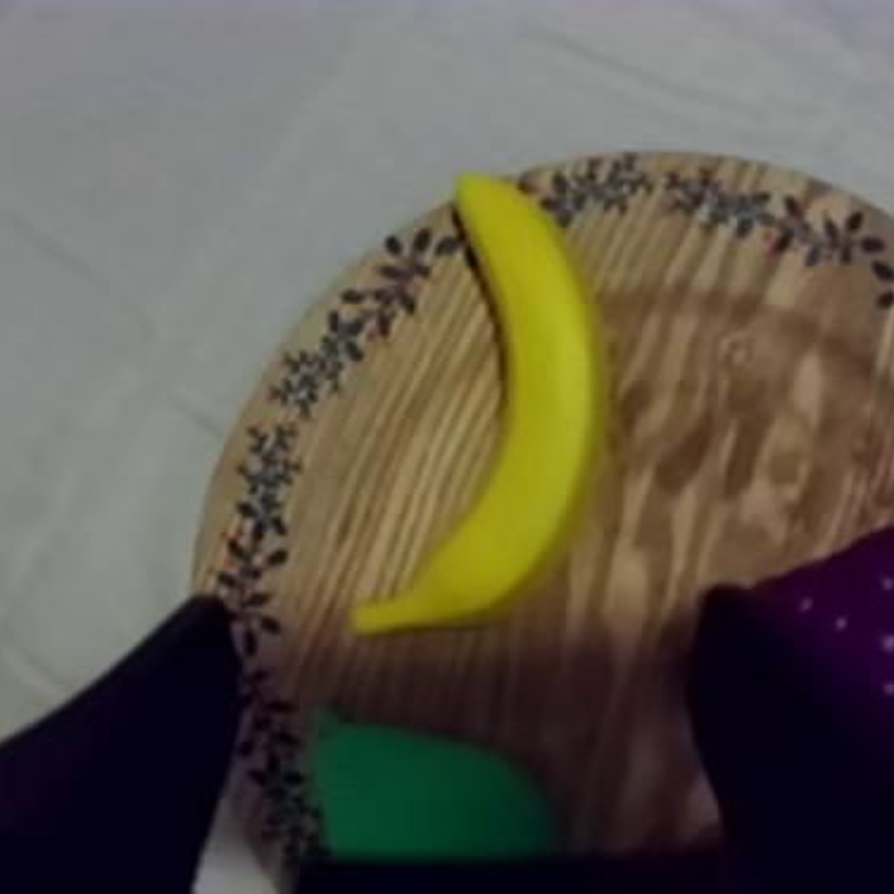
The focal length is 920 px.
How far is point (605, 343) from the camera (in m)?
0.319
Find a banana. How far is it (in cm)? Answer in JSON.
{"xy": [505, 548], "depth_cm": 28.5}
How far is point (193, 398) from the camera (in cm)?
33.9
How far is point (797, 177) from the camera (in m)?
0.312
